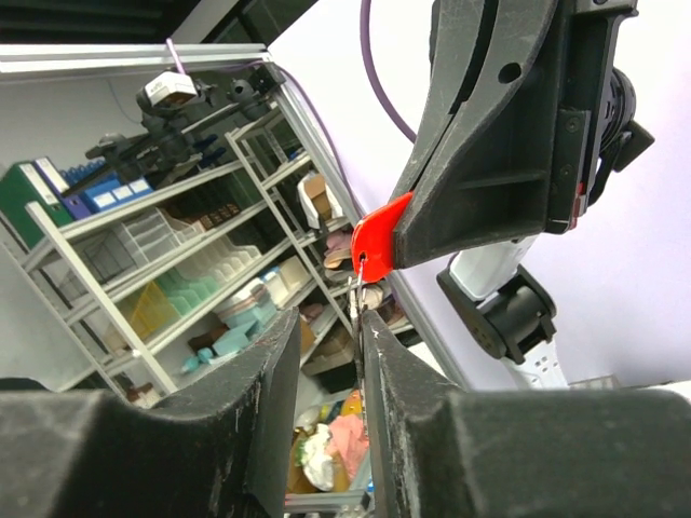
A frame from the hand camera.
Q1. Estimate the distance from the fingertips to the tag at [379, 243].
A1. Roughly 33 millimetres

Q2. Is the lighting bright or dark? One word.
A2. Bright

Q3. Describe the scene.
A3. A black gripper in the foreground meets a thin strand hanging from a red piece held by another black gripper. Behind them, metal shelves hold binders, plastic bins and assorted items, next to a large white panel. The view is tilted, and more robotic-looking equipment is visible in the background.

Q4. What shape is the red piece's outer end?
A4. Flat with a rounded end

